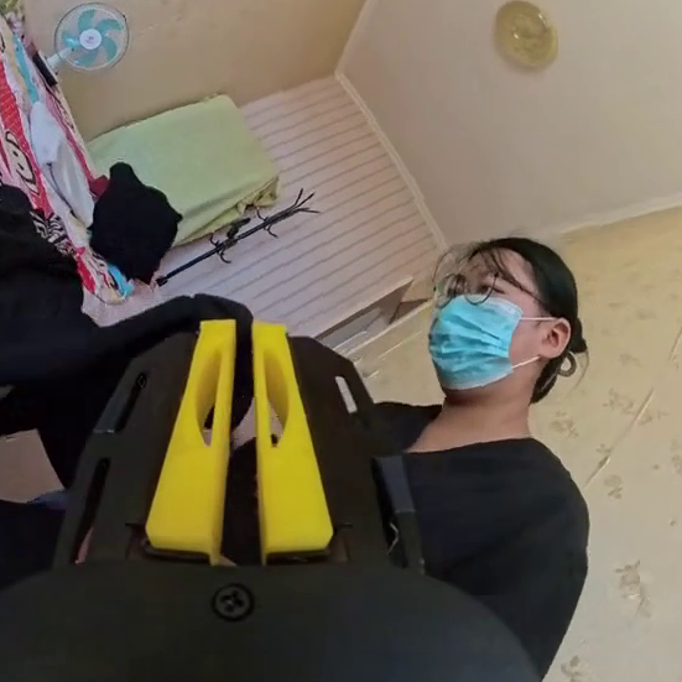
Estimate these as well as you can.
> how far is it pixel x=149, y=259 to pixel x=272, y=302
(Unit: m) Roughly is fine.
1.81 meters or so.
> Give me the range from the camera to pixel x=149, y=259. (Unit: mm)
1006 millimeters from the camera.
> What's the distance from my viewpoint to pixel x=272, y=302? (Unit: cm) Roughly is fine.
Roughly 282 centimeters.
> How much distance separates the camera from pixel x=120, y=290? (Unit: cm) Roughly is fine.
The camera is 85 centimeters from pixel x=120, y=290.
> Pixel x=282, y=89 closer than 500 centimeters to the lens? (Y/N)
Y
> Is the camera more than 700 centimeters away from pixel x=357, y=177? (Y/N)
N
